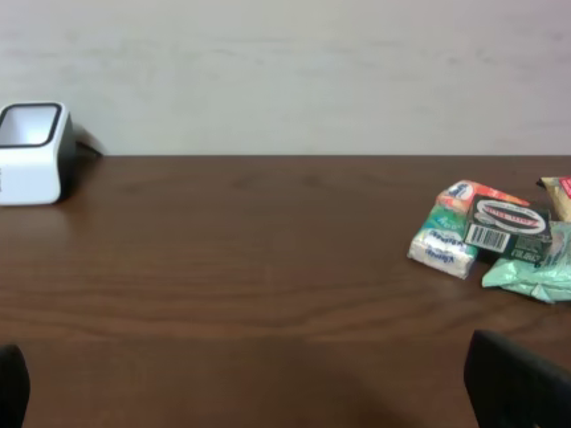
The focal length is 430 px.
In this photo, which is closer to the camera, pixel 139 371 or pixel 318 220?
pixel 139 371

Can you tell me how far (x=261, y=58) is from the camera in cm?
54.4

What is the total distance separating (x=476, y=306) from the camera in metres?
0.367

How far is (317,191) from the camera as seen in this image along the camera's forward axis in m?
0.529

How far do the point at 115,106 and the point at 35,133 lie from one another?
12.0cm

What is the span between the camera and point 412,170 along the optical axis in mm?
592

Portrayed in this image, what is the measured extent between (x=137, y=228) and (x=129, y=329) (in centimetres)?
14.3

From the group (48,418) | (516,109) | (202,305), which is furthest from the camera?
(516,109)

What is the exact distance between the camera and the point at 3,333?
11.89 inches

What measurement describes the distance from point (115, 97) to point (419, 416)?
500 millimetres

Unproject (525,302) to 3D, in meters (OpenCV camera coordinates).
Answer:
(0.197, 0.074, 0.376)

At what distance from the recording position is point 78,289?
1.148 ft

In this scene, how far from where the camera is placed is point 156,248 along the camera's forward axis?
409 mm

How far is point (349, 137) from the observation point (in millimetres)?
609

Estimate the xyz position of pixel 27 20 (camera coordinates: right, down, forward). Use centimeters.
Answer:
(-31.6, -23.7, 49.4)

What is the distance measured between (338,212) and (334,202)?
2.4 cm

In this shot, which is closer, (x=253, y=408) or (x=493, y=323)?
(x=253, y=408)

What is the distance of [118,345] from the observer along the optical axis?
0.989 feet

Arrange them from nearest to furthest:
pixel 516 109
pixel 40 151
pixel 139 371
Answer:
pixel 139 371
pixel 40 151
pixel 516 109

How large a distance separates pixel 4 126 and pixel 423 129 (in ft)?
1.749

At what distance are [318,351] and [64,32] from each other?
0.480m

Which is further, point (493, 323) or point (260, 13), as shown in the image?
point (260, 13)

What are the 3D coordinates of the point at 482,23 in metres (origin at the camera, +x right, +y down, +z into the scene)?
(0.237, -0.231, 0.551)
